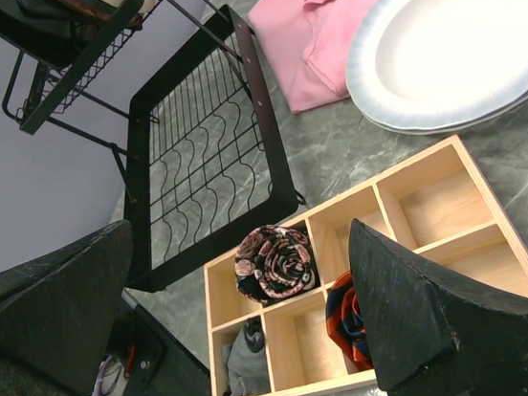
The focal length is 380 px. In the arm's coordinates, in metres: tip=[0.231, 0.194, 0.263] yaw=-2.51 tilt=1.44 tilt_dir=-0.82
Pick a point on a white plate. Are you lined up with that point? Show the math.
White plate: pixel (451, 46)
Spot straight below the gripper: (434, 310)
Offset right in the picture ≈ 0.069 m
Offset up in the picture ≈ 0.249 m
Picture right, in the arm's axes = (cos(yaw), sin(yaw)) = (cos(-2.51), sin(-2.51)) = (-0.807, -0.590)
Picture up, in the arm's axes = (-sin(yaw), cos(yaw)) = (0.590, -0.807)
Move = offset right · picture right + offset up · picture up = 0.069 · (-0.807, -0.590) + 0.249 · (0.590, -0.807) = (0.091, -0.242) m
Goal = tip + move = (0.231, 0.194) + (0.091, -0.242) = (0.322, -0.048) m
Distance to move = √(0.091² + (-0.242)²) = 0.259 m
Lined up (within 0.02 m)? 0.259 ≥ 0.02, so no
